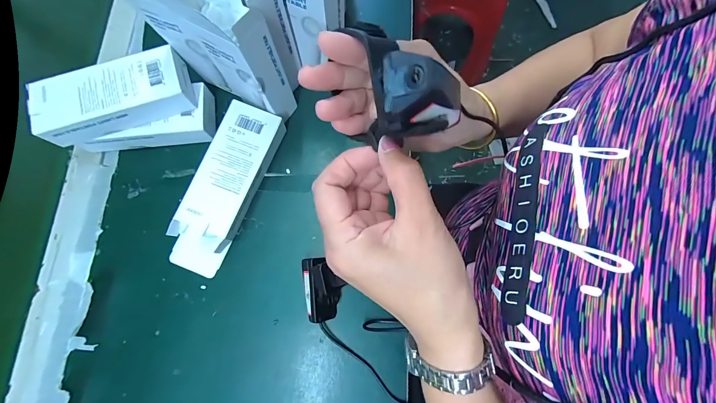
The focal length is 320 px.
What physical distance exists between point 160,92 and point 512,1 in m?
1.480

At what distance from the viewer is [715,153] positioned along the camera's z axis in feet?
0.448

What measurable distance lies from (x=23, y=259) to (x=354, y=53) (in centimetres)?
54.4

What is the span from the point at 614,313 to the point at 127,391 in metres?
0.464

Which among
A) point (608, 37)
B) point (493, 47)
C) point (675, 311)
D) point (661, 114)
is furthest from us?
point (493, 47)

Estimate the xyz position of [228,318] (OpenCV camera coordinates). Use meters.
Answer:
(-0.155, 0.140, 0.378)

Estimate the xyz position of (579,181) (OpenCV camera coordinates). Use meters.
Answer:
(0.129, -0.012, 0.184)

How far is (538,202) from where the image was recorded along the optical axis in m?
0.203

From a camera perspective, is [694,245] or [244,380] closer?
[694,245]

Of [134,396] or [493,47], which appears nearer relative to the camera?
[134,396]

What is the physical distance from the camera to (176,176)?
41.4cm

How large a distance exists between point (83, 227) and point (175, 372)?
21.4 cm

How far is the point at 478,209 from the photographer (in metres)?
0.389

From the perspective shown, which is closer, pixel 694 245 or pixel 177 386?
pixel 694 245

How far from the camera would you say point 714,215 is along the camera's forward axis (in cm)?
13.0

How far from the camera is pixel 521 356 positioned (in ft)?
0.614

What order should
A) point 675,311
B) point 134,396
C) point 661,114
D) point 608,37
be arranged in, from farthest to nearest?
point 134,396, point 608,37, point 661,114, point 675,311

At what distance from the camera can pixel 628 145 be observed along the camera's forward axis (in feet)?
0.553

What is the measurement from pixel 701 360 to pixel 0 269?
67.3cm

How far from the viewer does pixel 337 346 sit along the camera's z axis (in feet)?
1.208

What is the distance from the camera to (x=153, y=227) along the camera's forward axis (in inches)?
15.75

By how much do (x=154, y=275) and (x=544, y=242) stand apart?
415 millimetres

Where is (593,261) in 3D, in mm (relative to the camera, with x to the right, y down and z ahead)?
(121, 31, 163)
